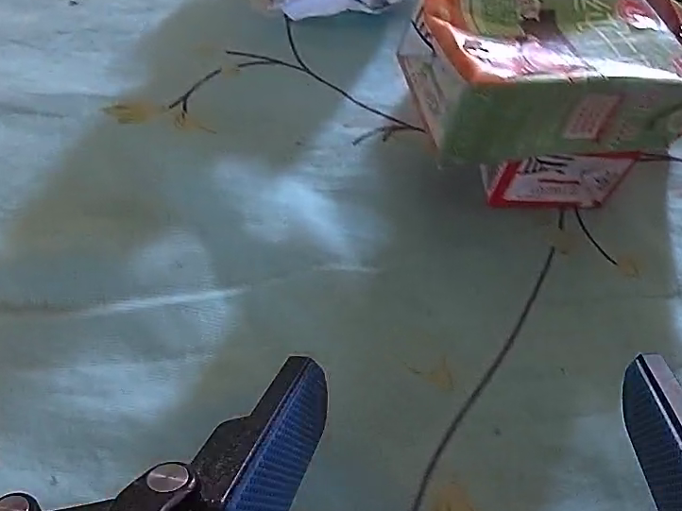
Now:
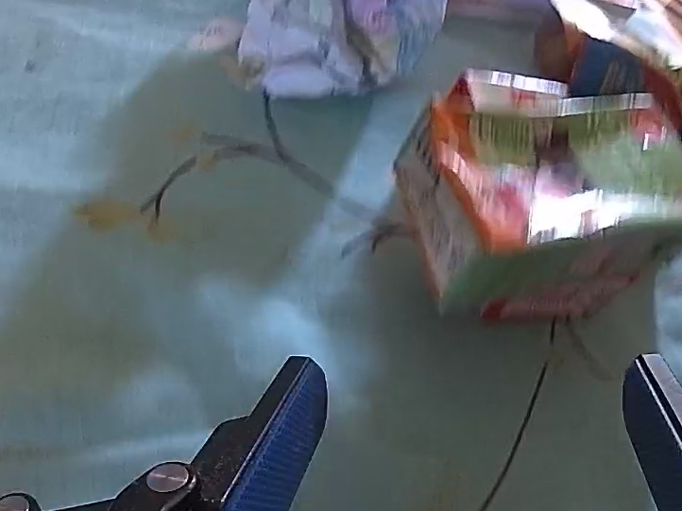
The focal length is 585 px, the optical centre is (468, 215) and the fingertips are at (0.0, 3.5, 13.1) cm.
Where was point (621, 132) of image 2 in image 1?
[608, 18]
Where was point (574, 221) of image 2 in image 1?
[560, 73]
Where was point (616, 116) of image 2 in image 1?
[603, 1]
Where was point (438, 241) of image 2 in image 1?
[436, 106]
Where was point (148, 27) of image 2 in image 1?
out of view
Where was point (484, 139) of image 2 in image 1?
[474, 14]
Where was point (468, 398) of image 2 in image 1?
[472, 271]
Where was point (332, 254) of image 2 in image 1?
[344, 144]
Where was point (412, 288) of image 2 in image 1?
[420, 170]
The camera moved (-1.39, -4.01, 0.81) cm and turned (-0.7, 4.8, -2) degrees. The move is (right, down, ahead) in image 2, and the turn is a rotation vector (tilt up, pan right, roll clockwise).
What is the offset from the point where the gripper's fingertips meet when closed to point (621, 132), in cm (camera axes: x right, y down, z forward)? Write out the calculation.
In image 1: (608, 18)
Lens distortion: too large to triangulate
Depth by eye ≈ 17.2 cm
Right of the camera = (x − centre x) × depth / focal length = (621 − 468) × 17.2 / 585 = 4.5 cm
Down from the camera = (y − centre y) × depth / focal length = (132 − 215) × 17.2 / 585 = -2.4 cm
Offset = (right, down, depth) − fingertips = (4.5, -2.4, 17.2) − (0.0, 3.5, 13.1) = (4.5, -5.9, 4.1) cm
Is that point where the fingertips would close? no
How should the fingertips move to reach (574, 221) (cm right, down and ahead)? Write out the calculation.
In image 1: (560, 73)
Lens distortion: small
With the camera's turn undone = (560, 73) rotated by (0.7, -4.8, 2) degrees = (515, 69)
Parallax in y = 69 − 221 = -152 px
Pixels from centre = 69 − 215 = -146 px
Depth = (focal length × move down − pixels from centre × move ahead) / parallax = (585 × (-4.01) − (-146) × 0.81) / (-152) = (-2345.85 − (-118.26)) / (-152) = -2227.59 / (-152) = 14.7 cm
Right of the camera = (x − centre x) × depth / focal length = (574 − 468) × 14.7 / 585 = 2.7 cm
Down from the camera = (y − centre y) × depth / focal length = (221 − 215) × 14.7 / 585 = 0.2 cm
Offset = (right, down, depth) − fingertips = (2.7, 0.2, 14.7) − (0.0, 3.5, 13.1) = (2.7, -3.3, 1.6) cm
Is that point where the fingertips would close? no
